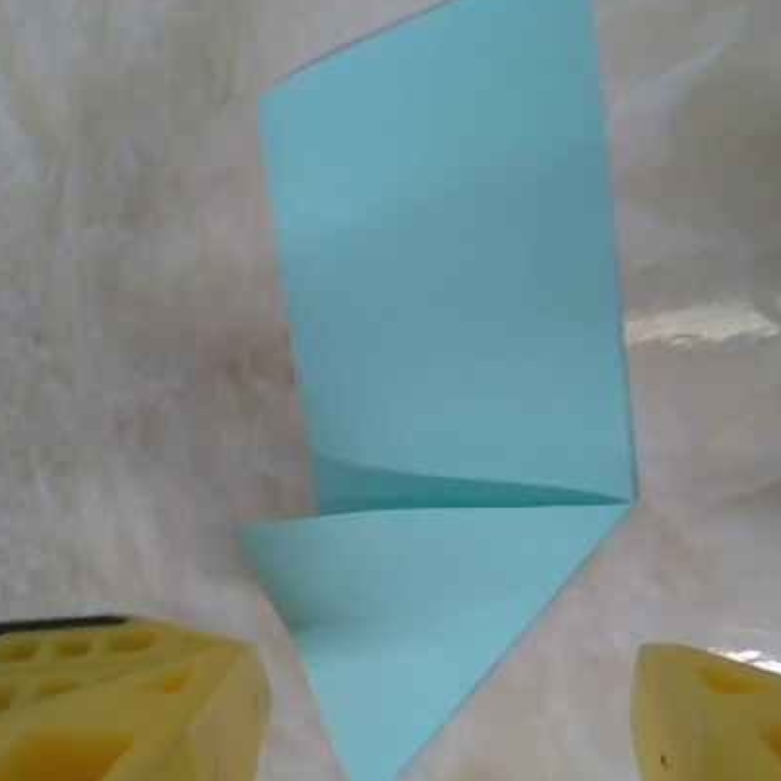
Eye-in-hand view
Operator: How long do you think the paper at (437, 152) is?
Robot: I'd say 14.8 centimetres.
